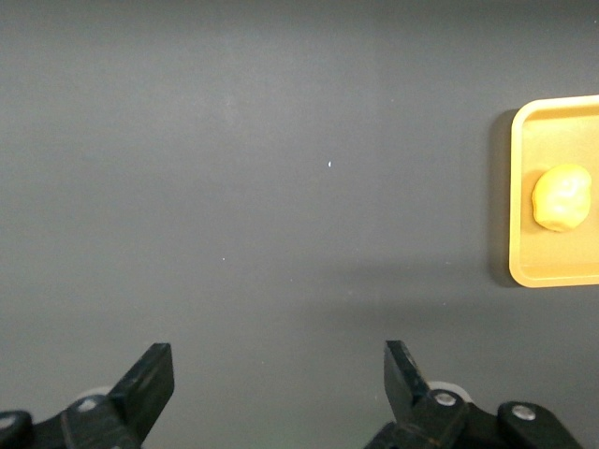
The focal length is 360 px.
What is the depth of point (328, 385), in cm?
59.1
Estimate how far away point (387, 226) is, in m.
0.548
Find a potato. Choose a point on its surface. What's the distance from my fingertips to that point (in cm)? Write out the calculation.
Where the fingertips would meet: pixel (279, 365), depth ≈ 16.4 cm
Potato: pixel (562, 196), depth ≈ 48.1 cm
Ahead = object depth − fingertip depth = 48.1 − 16.4 = 31.7 cm
Right of the fingertips ≈ 35.8 cm
Down from the fingertips ≈ -10.5 cm
Distance = √(ahead² + right² + down²) = √(31.7² + 35.8² + (-10.5)²) = 49.0 cm
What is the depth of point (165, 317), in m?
0.585
